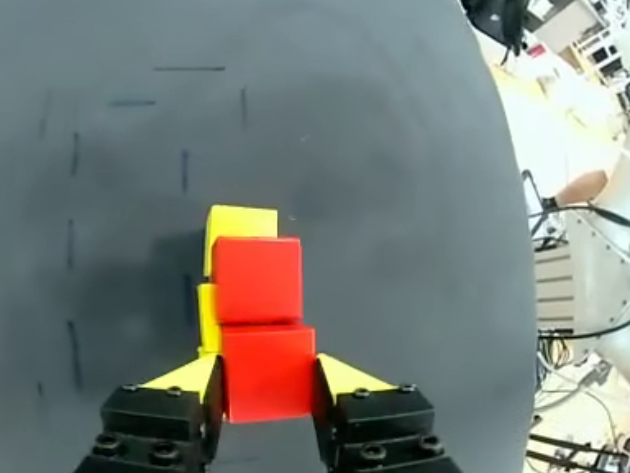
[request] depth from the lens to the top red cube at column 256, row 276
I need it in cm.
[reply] Around 11.5 centimeters.
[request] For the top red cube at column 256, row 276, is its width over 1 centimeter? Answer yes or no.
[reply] Yes.
